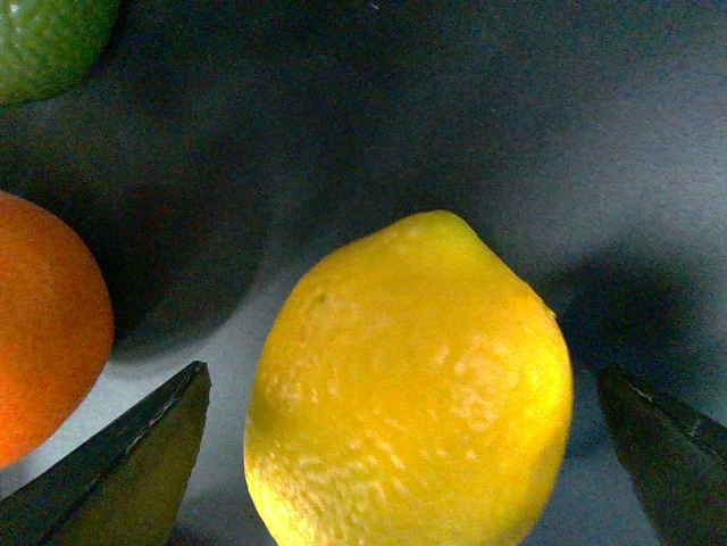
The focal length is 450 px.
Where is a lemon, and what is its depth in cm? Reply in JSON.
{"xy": [410, 410], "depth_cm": 7.4}
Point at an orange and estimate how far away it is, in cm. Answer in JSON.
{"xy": [57, 321], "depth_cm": 13.1}
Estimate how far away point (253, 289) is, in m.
0.151
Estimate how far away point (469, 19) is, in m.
0.111
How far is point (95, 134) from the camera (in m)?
0.159
